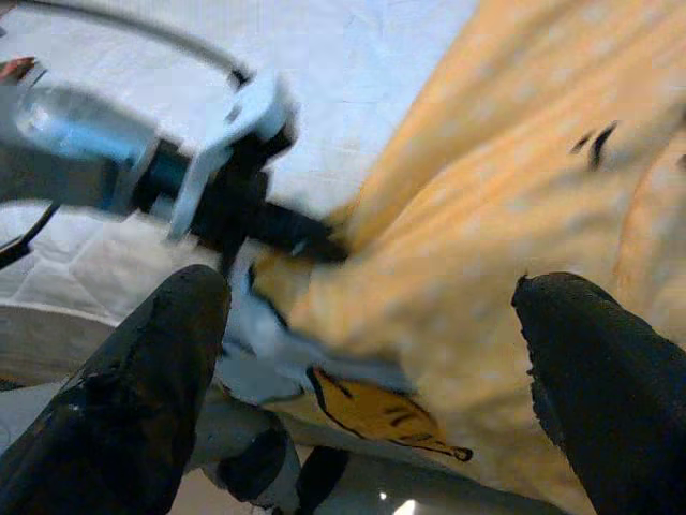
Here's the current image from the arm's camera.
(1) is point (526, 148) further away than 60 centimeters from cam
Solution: no
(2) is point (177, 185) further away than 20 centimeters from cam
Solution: yes
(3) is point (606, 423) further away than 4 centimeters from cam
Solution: yes
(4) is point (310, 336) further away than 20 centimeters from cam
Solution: yes
